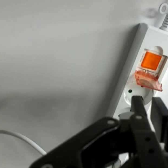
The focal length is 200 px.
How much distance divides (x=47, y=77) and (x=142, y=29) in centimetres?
14.8

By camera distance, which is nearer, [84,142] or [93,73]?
[84,142]

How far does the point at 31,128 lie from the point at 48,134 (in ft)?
0.097

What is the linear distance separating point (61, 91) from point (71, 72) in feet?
0.113

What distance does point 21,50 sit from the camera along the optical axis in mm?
285

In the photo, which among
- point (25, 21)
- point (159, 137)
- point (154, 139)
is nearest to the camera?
point (154, 139)

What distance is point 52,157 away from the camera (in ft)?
0.301

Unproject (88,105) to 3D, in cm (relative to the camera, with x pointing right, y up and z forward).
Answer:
(0.8, -3.3, 31.0)

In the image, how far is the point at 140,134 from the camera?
0.099m

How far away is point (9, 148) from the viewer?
1.144 ft

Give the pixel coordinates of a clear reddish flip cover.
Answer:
[148,80]

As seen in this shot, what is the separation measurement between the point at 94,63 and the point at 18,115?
0.475ft

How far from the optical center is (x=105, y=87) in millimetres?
297

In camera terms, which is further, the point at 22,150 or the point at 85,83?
the point at 22,150

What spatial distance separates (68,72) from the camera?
29.2 centimetres

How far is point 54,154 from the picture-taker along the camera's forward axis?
0.308 feet

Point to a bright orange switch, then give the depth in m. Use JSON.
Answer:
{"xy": [151, 61], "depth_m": 0.245}

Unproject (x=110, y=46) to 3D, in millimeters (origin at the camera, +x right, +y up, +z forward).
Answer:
(37, 51, 274)

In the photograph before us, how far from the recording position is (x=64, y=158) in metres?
0.091
